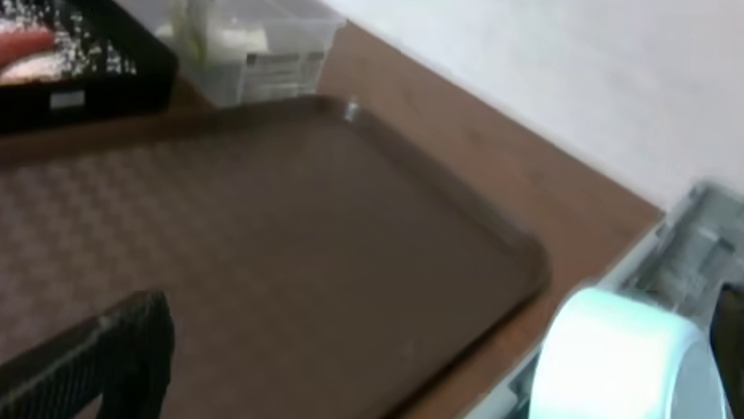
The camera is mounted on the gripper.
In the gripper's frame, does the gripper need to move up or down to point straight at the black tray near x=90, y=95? Move the gripper down.
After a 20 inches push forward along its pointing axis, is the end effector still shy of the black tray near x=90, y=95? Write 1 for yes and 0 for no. 0
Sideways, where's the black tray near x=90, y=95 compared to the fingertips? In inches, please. Estimate: 11.0 inches left.
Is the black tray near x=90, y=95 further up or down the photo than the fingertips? The black tray near x=90, y=95 is further up in the photo.
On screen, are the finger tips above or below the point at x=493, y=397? In the image, the finger tips are above the point at x=493, y=397.
